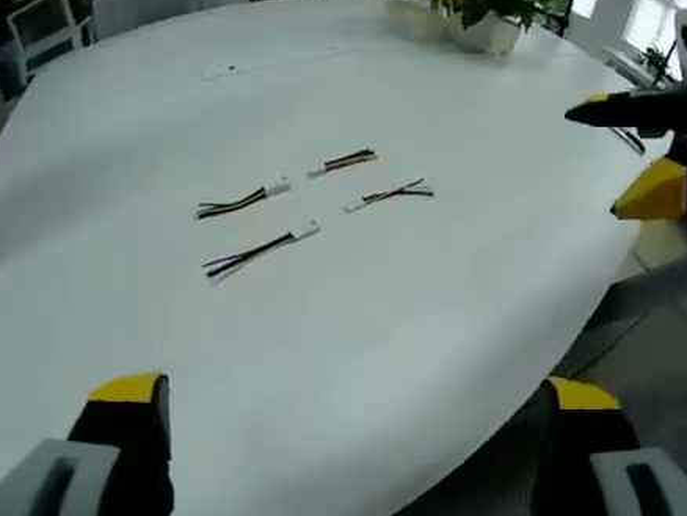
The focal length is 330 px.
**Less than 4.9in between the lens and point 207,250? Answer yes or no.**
no

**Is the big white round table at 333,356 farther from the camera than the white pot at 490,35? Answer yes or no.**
no

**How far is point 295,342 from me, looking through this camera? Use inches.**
8.8in

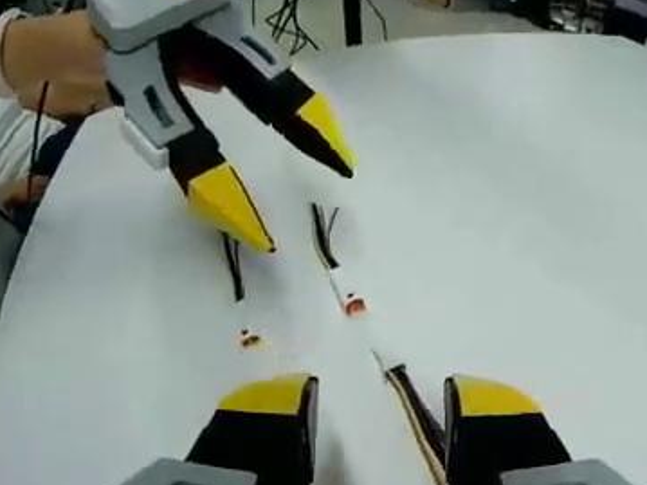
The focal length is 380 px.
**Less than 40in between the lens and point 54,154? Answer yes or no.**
yes

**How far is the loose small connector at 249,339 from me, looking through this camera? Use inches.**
7.8in

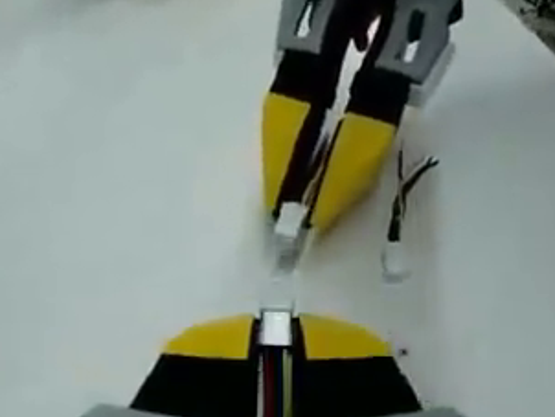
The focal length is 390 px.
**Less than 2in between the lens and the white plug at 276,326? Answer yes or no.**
no

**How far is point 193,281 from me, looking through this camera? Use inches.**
6.4in

